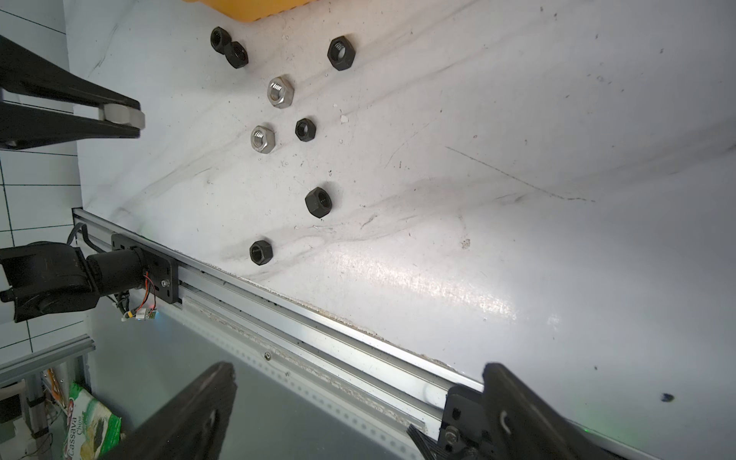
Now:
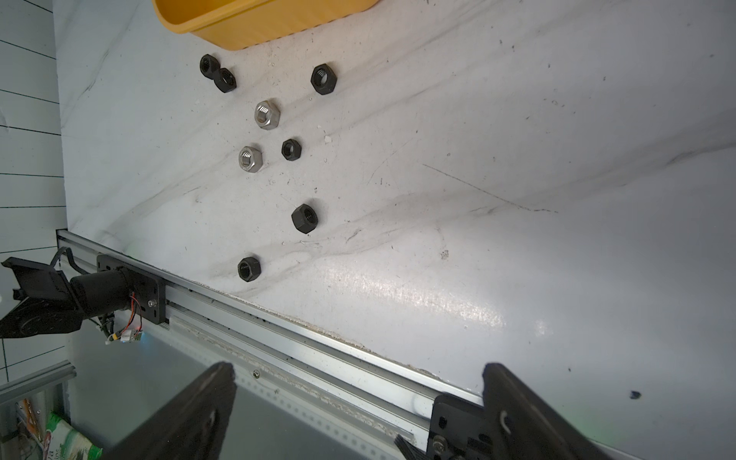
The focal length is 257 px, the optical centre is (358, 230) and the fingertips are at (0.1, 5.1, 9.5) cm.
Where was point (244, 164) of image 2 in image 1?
[256, 145]
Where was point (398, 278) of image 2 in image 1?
[415, 266]
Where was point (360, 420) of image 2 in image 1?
[371, 406]
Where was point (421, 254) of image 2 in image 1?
[440, 242]
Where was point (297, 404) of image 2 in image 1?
[308, 387]
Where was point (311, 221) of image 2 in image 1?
[325, 205]
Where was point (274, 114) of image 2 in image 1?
[288, 91]
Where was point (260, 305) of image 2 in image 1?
[272, 289]
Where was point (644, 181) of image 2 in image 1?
[698, 170]
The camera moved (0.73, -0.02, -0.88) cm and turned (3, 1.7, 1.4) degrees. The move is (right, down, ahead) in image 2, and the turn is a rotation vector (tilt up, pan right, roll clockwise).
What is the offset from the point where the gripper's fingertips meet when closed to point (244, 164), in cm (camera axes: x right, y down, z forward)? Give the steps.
Same point in image 1: (256, 145)
Lens distortion: small
With the camera's turn undone = (256, 145) rotated by (-3, -1.7, -1.4) degrees = (247, 161)
Shift in x = 247 - 244 = 3 px, too small to triangulate
Depth ~ 28.6 cm
Right of the camera ~ -12.7 cm
Down from the camera ~ -6.8 cm
Offset = (right, down, depth) - fingertips = (-12.7, -6.8, 28.6) - (0.1, 5.1, 9.5) = (-12.8, -11.9, 19.1) cm
If I closed now, would that point be between the fingertips? no
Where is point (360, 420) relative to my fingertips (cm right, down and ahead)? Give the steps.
Same point in image 1: (371, 406)
Lens distortion: small
With the camera's turn undone = (371, 406) rotated by (-3, -1.7, -1.4) degrees = (368, 426)
Shift in x = 368 - 360 = 8 px, too small to triangulate
Depth ~ 26.1 cm
Right of the camera ~ 0.2 cm
Down from the camera ~ 18.0 cm
Offset = (right, down, depth) - fingertips = (0.2, 18.0, 26.1) - (0.1, 5.1, 9.5) = (0.1, 12.9, 16.6) cm
If I closed now, would that point be between the fingertips? no
